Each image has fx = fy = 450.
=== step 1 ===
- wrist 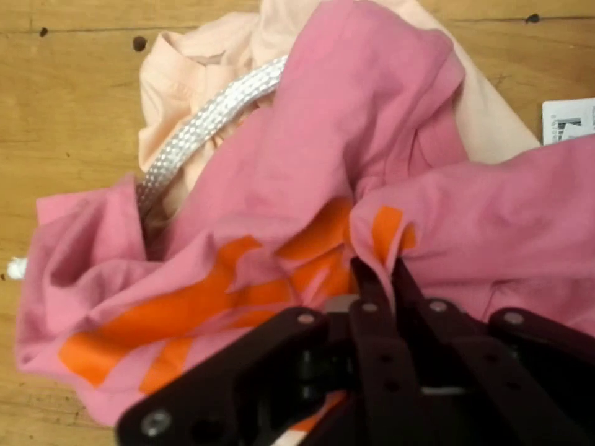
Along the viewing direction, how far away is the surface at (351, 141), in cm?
17.7
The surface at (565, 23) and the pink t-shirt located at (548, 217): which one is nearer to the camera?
pink t-shirt located at (548, 217)
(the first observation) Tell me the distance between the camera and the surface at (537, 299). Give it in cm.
16.7
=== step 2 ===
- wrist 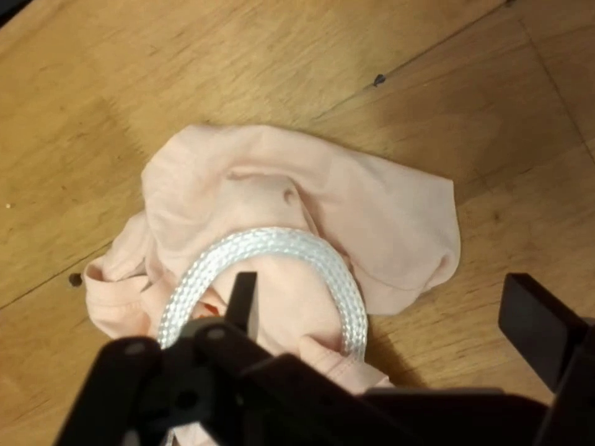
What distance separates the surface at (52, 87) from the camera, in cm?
27.0
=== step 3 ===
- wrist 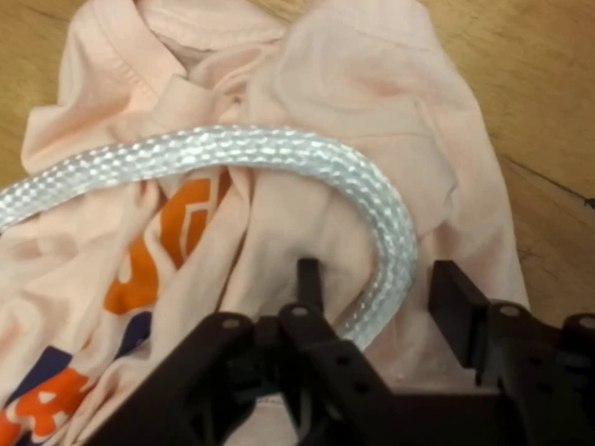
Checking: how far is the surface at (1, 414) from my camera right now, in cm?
14.2
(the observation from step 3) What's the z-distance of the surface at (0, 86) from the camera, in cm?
19.0
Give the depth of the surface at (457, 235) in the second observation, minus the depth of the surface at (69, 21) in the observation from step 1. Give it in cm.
-6.4
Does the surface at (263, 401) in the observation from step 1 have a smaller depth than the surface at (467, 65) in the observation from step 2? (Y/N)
Y
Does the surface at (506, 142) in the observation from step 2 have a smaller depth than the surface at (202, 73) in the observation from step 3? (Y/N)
N
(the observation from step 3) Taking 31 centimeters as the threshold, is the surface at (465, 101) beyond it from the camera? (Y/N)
N
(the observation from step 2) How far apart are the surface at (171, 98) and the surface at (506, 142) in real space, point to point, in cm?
17.9
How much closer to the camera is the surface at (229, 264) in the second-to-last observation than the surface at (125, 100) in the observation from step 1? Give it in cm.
6.8
